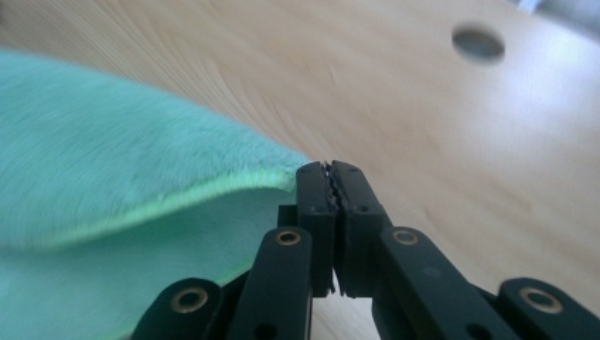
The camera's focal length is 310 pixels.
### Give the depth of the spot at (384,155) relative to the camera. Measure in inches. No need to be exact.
Estimated at 9 in.

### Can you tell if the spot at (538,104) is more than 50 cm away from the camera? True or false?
False.

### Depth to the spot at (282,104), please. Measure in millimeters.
That's 250 mm.

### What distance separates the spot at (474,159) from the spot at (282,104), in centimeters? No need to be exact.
Somewhere around 15 cm.

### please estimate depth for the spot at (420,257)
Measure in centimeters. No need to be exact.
The spot at (420,257) sits about 6 cm away.

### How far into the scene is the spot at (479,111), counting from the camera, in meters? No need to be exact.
About 0.25 m.

